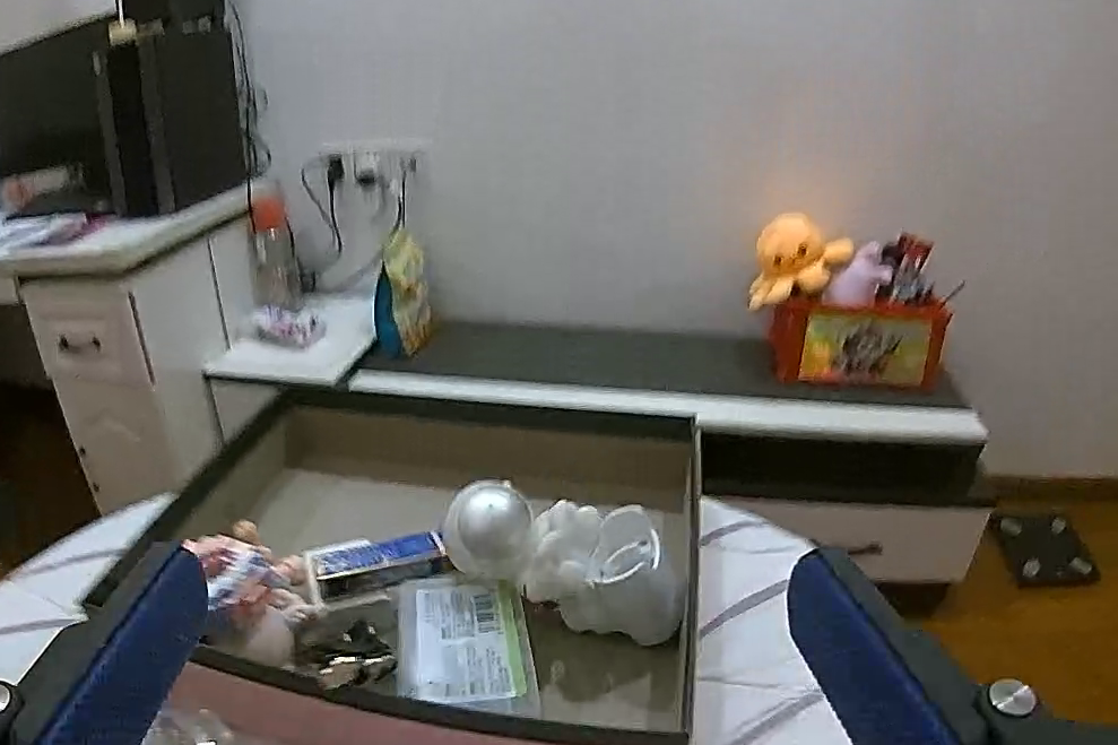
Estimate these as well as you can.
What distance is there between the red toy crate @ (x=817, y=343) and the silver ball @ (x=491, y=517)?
99.2 cm

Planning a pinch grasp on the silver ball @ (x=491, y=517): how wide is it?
3.8 cm

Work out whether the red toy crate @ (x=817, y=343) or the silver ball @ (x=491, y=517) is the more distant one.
the red toy crate

